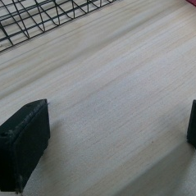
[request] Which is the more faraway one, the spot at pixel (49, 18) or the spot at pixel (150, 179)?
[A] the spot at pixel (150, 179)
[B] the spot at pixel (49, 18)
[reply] [B] the spot at pixel (49, 18)
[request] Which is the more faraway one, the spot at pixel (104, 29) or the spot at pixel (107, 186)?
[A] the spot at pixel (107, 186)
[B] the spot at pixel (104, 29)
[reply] [B] the spot at pixel (104, 29)
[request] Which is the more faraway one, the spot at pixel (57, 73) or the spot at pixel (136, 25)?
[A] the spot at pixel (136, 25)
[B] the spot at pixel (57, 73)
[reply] [A] the spot at pixel (136, 25)
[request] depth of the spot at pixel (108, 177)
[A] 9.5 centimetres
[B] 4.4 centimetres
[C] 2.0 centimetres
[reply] [A] 9.5 centimetres
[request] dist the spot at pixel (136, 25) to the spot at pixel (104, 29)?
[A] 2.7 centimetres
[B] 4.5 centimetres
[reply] [A] 2.7 centimetres
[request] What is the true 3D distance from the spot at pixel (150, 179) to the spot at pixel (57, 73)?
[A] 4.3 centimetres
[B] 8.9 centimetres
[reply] [B] 8.9 centimetres
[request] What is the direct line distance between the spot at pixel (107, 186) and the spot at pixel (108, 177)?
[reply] 0.4 centimetres
